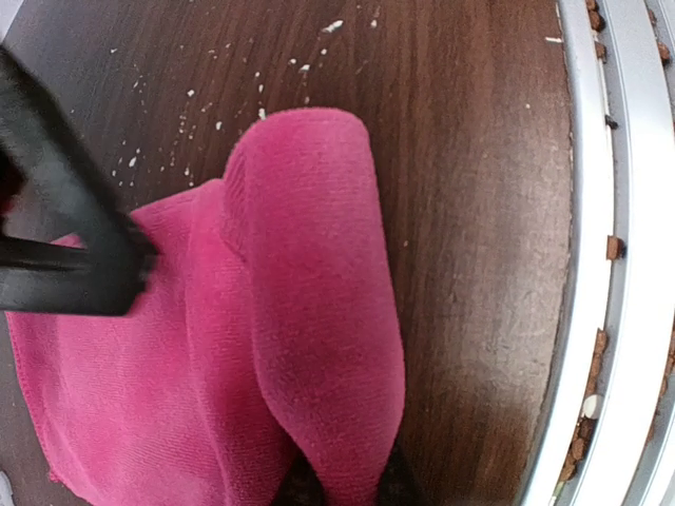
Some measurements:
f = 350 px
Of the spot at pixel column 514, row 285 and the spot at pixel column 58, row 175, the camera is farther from the spot at pixel column 514, row 285.
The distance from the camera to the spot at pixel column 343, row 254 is 7.7 centimeters.
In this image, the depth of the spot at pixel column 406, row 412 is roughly 10.4 centimeters.
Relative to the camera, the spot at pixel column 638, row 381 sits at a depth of 8.3 centimeters.
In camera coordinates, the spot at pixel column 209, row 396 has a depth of 9.6 centimeters.
